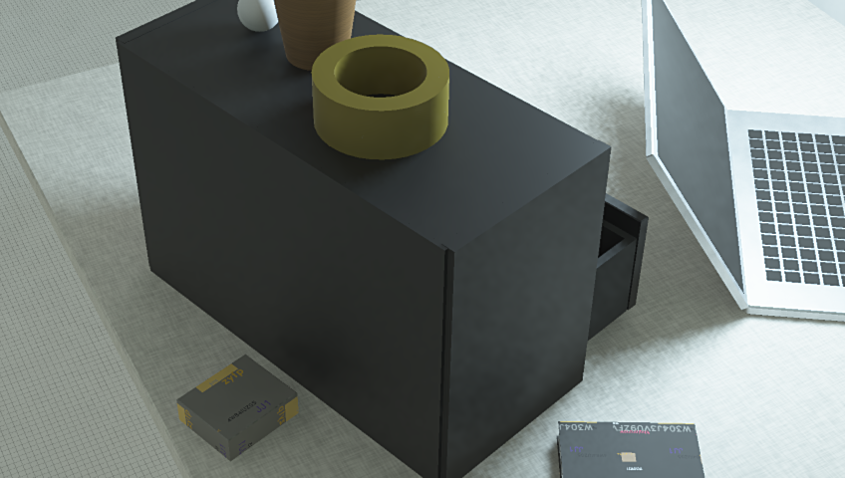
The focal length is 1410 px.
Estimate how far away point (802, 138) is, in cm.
161.8
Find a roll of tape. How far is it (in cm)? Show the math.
Pixel: (381, 117)
Edge pixels: (313, 97), (447, 97)
Apparent size = 447 - 313 = 134 px
Actual size: about 10.9 cm
Depth = focal length * actual size / apparent size = 1410 * 10.9 / 134 = 114.7 cm
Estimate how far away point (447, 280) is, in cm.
107.8
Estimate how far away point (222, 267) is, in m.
1.33
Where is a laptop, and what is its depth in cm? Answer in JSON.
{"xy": [747, 181], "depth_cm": 155.7}
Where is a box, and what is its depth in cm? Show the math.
Pixel: (237, 406)
Edge pixels: (197, 434), (276, 378)
Apparent size = sqrt((276 - 197)^2 + (434 - 378)^2) = 97 px
Actual size: about 8.7 cm
Depth = focal length * actual size / apparent size = 1410 * 8.7 / 97 = 126.5 cm
